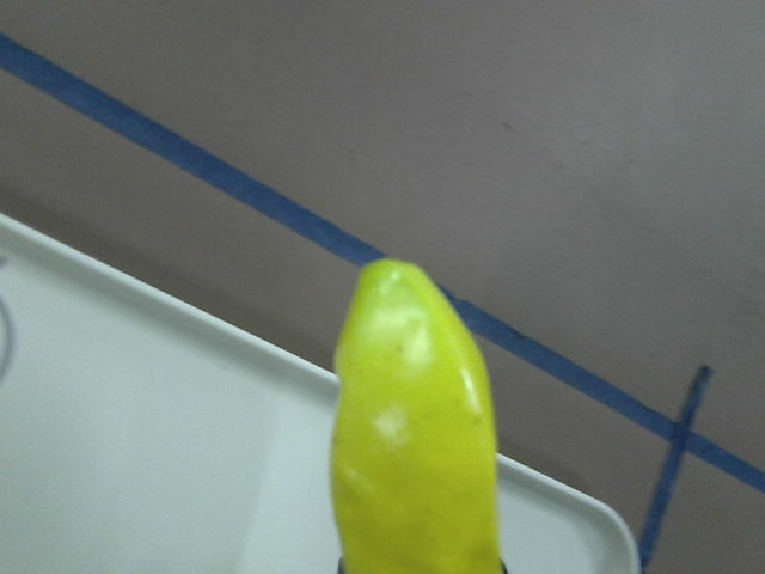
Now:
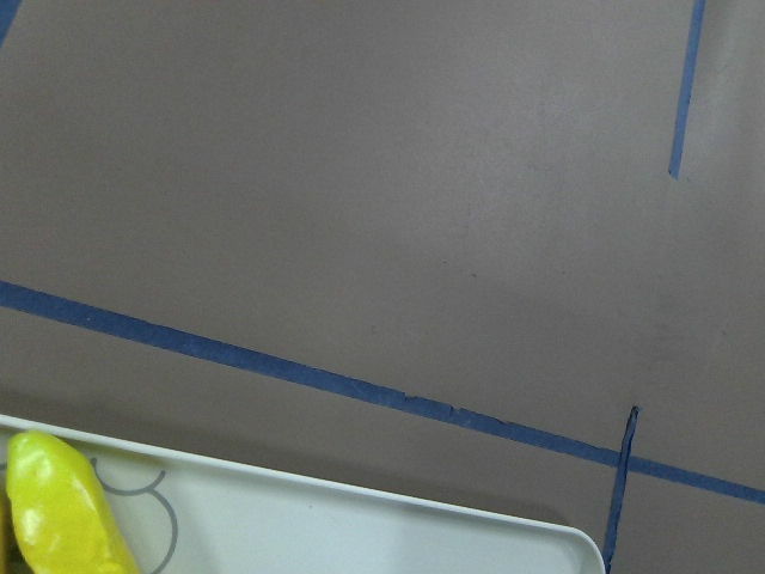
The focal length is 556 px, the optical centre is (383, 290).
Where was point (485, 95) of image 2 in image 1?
out of view
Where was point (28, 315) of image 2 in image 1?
out of view
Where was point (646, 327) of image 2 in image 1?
[734, 266]
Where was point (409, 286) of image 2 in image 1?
[422, 117]
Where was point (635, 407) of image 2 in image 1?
[704, 367]
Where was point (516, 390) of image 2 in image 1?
[548, 299]
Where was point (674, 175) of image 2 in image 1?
out of view
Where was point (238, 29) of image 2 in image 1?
out of view
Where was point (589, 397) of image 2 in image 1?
[646, 337]
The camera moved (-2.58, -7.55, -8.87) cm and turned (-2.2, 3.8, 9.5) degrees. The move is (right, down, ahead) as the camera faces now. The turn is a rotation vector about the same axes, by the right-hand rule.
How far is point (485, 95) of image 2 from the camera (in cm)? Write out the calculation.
In image 1: out of view, so can't triangulate
Estimated depth ~ 33.8 cm
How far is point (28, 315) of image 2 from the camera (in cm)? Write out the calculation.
In image 1: out of view, so can't triangulate
Estimated depth ~ 23.4 cm
